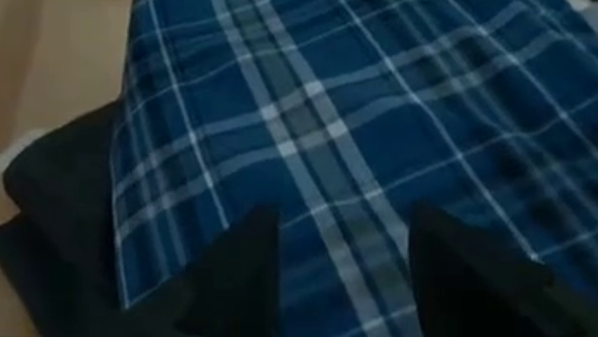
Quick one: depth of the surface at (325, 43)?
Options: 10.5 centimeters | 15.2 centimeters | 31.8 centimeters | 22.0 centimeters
22.0 centimeters
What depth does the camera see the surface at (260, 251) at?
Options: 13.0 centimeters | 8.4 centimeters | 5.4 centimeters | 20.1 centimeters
8.4 centimeters
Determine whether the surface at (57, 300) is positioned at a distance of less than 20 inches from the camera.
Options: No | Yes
Yes
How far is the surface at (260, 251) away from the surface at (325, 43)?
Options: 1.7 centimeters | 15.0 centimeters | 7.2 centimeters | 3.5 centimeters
15.0 centimeters
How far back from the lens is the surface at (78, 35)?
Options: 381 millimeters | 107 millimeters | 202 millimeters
381 millimeters
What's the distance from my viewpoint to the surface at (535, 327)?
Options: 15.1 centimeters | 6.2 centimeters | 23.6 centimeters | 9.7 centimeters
6.2 centimeters
